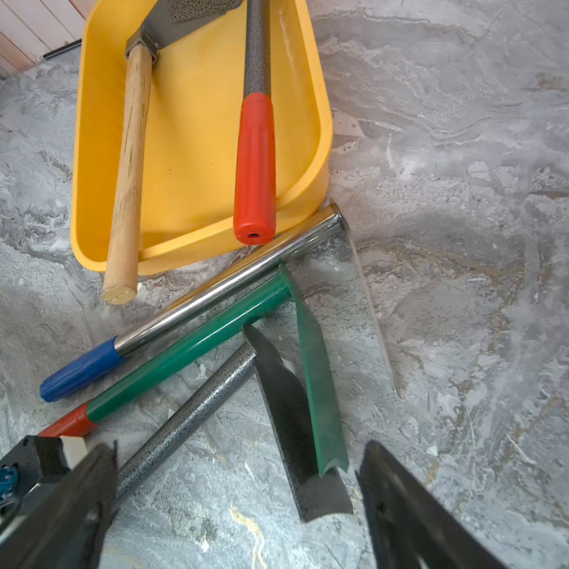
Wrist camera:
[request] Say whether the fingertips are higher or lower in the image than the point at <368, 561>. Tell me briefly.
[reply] In the image, the fingertips appear higher than the point at <368, 561>.
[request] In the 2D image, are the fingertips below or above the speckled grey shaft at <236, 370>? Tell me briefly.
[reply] The fingertips appear below the speckled grey shaft at <236, 370> in the 2D image.
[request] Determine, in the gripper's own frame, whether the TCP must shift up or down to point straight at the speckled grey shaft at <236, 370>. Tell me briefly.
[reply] You'd move down.
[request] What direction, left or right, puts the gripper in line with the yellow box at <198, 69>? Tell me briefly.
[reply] Left, as far as I can tell.
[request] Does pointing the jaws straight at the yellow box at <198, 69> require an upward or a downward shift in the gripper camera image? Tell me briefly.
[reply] Move the hand up.
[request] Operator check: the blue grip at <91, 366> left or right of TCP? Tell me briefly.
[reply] Pretty sure it's left.
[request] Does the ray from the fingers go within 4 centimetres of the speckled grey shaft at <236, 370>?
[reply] No
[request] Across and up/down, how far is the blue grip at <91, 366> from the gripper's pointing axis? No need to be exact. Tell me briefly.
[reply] Move the gripper 15 centimetres left and 13 centimetres down.
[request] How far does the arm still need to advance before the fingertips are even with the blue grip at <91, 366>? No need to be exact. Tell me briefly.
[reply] The blue grip at <91, 366> is 19 centimetres ahead.
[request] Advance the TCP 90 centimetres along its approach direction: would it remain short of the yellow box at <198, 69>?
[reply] No
